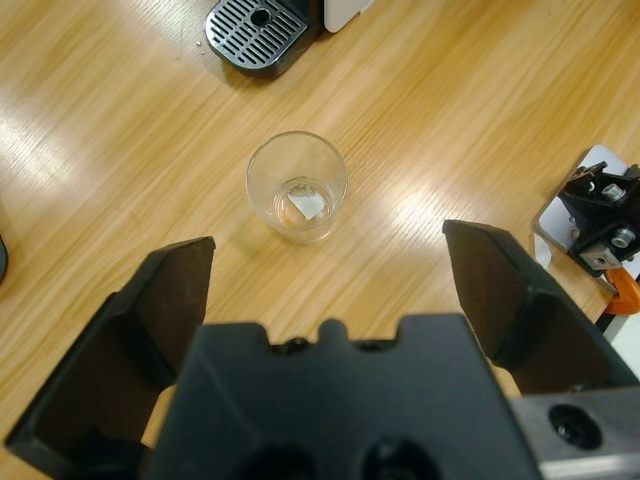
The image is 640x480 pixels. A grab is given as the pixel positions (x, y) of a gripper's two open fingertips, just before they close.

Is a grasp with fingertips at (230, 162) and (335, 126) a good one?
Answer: No

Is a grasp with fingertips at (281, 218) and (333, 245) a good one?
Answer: No

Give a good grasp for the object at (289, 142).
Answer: [[243, 202], [352, 169]]

